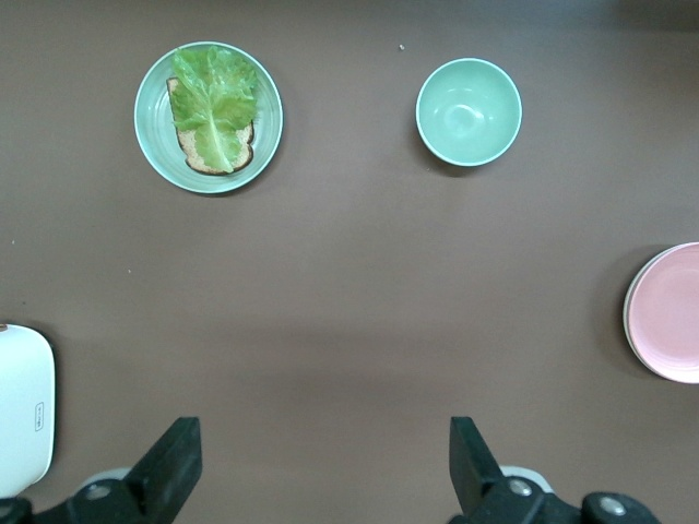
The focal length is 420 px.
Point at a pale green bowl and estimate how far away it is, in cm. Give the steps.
Position in the image: (470, 103)
Edge pixels: (469, 58), (469, 165)
Span in pixels = 165 - 58 = 107 px
Actual span ≈ 13.5 cm
Distance from the camera = focal length * actual span / span in pixels = 420 * 13.5 / 107 = 53.0 cm
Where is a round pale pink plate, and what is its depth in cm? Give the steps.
Position in the image: (661, 306)
Edge pixels: (661, 253), (661, 374)
Span in pixels = 374 - 253 = 121 px
Actual span ≈ 17.0 cm
Distance from the camera = focal length * actual span / span in pixels = 420 * 17.0 / 121 = 59.0 cm
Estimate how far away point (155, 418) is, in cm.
61.5
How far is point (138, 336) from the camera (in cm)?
60.7
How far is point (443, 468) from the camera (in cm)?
61.7
